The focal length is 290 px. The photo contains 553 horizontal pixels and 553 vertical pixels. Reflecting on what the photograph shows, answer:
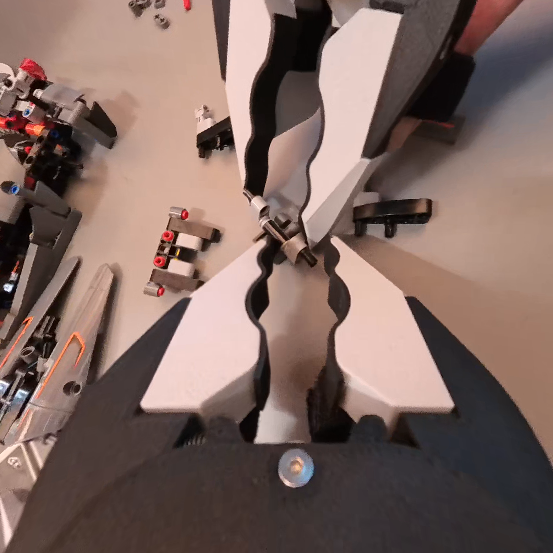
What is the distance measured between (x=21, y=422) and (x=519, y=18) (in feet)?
1.20

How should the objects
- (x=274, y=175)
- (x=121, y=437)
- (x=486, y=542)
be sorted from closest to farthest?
1. (x=486, y=542)
2. (x=121, y=437)
3. (x=274, y=175)

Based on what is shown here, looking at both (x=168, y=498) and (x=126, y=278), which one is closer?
(x=168, y=498)

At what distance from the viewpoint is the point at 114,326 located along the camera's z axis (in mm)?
193

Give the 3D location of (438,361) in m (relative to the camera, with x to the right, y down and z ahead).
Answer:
(0.041, 0.021, 0.070)

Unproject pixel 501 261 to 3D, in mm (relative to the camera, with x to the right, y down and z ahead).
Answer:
(113, -8, 134)

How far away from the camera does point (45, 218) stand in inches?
7.91

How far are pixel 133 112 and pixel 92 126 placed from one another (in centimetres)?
3.4

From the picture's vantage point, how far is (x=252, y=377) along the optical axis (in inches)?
2.78

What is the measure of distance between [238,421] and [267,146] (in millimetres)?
128

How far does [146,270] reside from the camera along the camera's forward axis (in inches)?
7.68

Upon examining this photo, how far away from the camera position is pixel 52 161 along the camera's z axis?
21.3 cm

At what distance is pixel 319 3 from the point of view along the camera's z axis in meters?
0.11

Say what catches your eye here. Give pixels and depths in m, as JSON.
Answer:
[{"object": "small axle assembly", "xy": [284, 236], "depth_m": 0.151}, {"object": "large partly built model", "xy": [5, 167], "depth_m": 0.183}, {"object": "black curved beam", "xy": [393, 212], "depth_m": 0.141}, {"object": "red pin", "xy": [187, 0], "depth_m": 0.229}, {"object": "white connector", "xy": [203, 118], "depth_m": 0.198}, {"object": "grey table", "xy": [510, 259], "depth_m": 0.133}]

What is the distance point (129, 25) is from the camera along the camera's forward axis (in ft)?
0.82

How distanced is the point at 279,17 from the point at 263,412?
0.576 ft

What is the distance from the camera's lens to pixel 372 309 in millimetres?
86

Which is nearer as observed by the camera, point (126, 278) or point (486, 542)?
point (486, 542)
